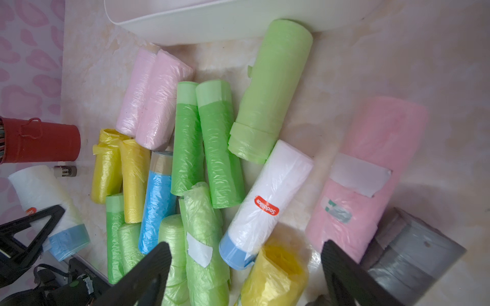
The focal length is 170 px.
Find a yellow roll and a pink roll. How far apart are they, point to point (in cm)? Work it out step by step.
Yellow roll: pixel (135, 155), depth ≈ 27.6 cm
Pink roll: pixel (171, 71), depth ≈ 24.0 cm
Gap across the image ≈ 13.2 cm
Depth gap = 27.6 - 24.0 = 3.6 cm
Straight-line distance = √(gap across the image² + depth gap²) = √(13.2² + 3.6²) = 13.7 cm
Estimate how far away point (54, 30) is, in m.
0.523
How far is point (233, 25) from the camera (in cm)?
19.8
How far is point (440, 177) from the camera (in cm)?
15.2
